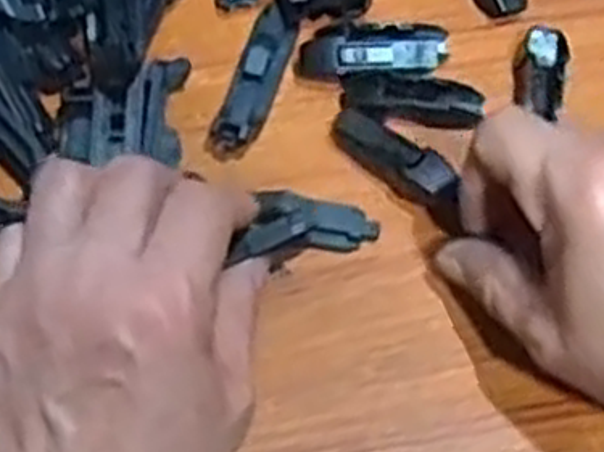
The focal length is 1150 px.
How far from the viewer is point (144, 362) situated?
1.095ft

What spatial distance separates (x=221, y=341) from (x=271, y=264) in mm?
49

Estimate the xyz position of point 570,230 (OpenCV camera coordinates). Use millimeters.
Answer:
(79, 1, 342)

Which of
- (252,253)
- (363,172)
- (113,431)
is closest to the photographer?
(113,431)

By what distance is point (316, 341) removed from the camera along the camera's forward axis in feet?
1.350

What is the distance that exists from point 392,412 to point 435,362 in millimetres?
24

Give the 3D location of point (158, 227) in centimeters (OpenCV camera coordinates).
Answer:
(-4.5, 0.0, 35.7)

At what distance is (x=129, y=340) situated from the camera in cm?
33.3

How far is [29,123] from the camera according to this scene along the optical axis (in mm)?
432

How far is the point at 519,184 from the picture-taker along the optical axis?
1.171 ft

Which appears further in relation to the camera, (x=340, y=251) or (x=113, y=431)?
(x=340, y=251)

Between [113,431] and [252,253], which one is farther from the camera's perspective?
[252,253]

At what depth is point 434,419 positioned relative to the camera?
403 mm

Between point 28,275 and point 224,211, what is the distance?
0.064 m

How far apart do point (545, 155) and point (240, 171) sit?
13.4cm

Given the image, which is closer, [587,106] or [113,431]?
[113,431]

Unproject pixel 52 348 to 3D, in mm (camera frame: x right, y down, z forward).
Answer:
(-74, 36, 340)

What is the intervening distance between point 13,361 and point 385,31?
199mm

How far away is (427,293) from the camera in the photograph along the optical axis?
1.374ft

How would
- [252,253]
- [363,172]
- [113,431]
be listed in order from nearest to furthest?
[113,431], [252,253], [363,172]

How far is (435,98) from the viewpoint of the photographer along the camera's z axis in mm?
446

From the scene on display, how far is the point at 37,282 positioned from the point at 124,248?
1.10 inches

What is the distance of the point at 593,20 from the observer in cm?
47.7
